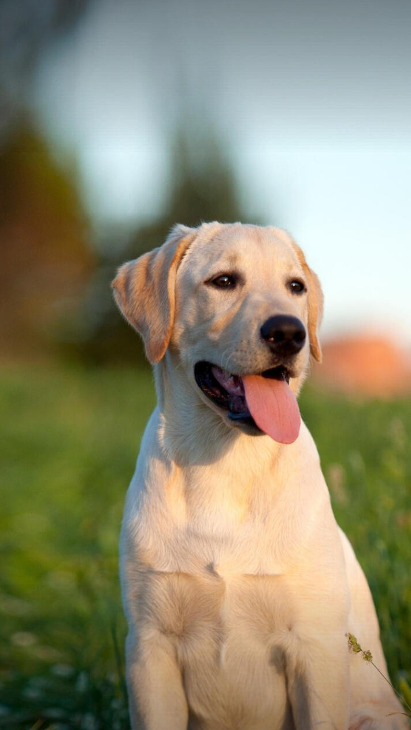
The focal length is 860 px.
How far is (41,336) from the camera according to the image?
26130mm

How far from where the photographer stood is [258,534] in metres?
2.48

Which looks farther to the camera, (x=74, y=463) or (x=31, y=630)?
(x=74, y=463)

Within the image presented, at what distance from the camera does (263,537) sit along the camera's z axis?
2474mm

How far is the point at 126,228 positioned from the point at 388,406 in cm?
1774

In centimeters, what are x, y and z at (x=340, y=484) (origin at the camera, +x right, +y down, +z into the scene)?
(58, 52, 369)

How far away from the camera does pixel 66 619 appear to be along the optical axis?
4.99 meters

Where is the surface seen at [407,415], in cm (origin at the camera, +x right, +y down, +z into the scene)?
(111, 28, 470)

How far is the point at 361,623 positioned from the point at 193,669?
0.58m

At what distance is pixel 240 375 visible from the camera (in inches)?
102

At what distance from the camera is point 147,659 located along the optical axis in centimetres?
254

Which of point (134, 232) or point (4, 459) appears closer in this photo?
point (4, 459)

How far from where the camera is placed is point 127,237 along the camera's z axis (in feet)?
72.8

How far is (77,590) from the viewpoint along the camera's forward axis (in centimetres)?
541

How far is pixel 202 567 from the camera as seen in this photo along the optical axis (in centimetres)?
245

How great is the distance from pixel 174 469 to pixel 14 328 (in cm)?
2760

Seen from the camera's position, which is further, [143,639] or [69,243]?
[69,243]

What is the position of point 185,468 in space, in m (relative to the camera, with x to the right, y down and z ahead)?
(-0.06, 0.32, 2.63)

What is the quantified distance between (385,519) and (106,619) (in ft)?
4.16

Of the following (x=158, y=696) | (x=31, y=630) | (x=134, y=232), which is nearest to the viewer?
(x=158, y=696)

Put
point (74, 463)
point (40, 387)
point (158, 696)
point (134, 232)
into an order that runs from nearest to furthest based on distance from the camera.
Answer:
point (158, 696) < point (74, 463) < point (40, 387) < point (134, 232)

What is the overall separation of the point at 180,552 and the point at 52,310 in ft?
74.4

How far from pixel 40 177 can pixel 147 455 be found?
25665mm
